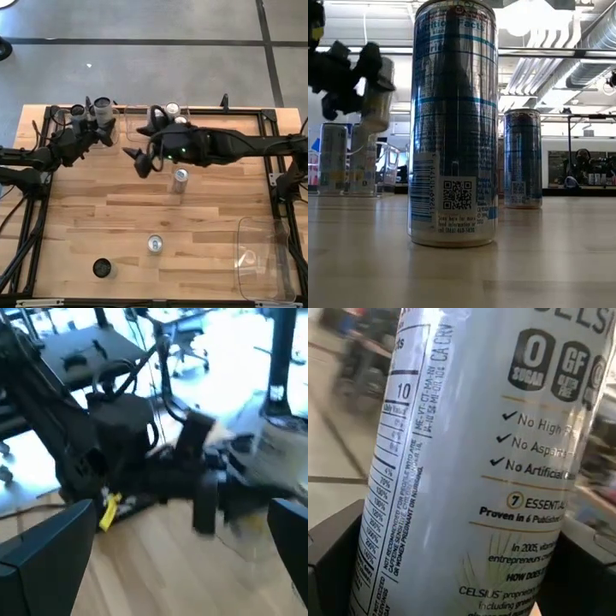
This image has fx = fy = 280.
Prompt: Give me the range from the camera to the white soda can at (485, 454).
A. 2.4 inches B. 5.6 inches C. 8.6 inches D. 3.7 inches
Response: A.

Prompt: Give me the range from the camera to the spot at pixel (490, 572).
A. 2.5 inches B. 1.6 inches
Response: A.

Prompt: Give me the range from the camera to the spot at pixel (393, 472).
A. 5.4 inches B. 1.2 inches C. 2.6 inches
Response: C.

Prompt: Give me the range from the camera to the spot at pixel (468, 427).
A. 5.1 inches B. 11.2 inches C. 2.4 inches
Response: C.

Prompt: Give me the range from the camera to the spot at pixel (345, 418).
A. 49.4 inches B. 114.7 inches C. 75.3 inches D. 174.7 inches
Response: B.

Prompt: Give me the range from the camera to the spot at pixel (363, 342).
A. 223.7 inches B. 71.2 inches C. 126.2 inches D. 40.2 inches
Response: C.

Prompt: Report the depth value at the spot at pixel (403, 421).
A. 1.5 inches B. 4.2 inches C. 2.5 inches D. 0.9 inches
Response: C.

